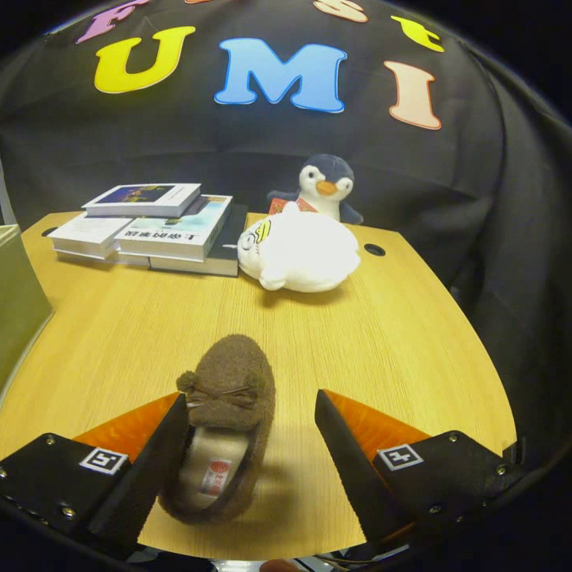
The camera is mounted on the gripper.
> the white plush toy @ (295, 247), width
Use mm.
Maybe 187 millimeters.
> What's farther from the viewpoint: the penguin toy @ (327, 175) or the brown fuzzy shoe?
The penguin toy, I'd say.
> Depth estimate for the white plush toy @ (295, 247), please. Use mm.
366 millimeters.
